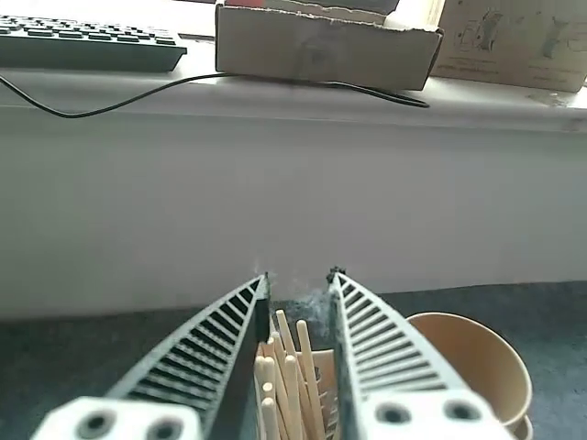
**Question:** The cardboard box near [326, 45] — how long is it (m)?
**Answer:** 0.181

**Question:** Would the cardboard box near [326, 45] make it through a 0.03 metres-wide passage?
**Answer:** no

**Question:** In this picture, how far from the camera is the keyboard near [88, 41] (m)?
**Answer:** 0.306

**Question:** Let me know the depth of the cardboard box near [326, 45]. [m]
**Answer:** 0.332

